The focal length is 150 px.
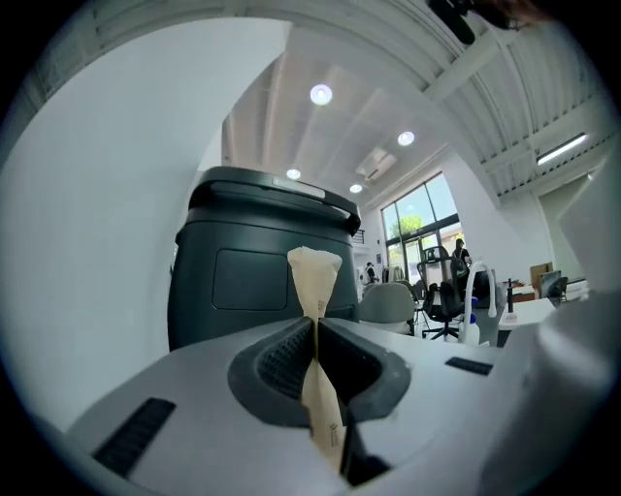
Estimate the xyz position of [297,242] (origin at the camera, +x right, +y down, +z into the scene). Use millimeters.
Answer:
(-36, -9, 351)

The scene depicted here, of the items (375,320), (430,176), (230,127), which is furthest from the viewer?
(430,176)

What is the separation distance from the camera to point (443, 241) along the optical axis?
3851mm

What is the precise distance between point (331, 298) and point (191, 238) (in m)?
0.357

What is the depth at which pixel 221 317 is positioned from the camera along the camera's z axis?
24.3 centimetres

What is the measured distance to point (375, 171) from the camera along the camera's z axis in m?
4.974

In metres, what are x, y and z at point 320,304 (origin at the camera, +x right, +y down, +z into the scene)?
(0.006, 0.044, 0.106)

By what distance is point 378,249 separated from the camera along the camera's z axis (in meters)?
6.161

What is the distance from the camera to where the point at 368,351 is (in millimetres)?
61

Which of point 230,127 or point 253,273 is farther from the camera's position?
point 230,127

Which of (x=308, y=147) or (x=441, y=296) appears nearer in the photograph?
(x=441, y=296)

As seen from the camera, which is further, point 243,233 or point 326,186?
point 326,186

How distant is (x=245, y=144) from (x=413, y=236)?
22.880ft

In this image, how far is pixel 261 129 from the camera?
3.785 metres

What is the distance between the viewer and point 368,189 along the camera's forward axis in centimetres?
612.5

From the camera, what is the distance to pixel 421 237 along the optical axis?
15.288ft

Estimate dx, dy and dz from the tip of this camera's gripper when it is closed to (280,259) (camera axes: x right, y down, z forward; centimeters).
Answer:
(-7.8, -2.4, 21.1)

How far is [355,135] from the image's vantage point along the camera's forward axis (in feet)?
12.478

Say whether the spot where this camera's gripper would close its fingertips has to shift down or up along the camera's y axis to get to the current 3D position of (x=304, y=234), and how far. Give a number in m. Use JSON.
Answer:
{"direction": "up", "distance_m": 0.082}

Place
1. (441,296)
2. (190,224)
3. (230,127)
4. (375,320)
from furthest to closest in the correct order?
(230,127), (441,296), (375,320), (190,224)

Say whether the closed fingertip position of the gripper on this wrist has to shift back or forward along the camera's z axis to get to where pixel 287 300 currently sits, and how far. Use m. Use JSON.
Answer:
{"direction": "forward", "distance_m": 0.196}

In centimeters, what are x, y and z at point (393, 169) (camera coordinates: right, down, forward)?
(311.6, -298.2, 484.3)

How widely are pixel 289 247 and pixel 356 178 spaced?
630.9cm

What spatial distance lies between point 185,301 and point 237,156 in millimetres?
6235

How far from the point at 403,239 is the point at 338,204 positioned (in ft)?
19.881

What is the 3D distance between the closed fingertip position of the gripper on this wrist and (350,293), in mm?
327

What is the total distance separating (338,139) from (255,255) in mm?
5211
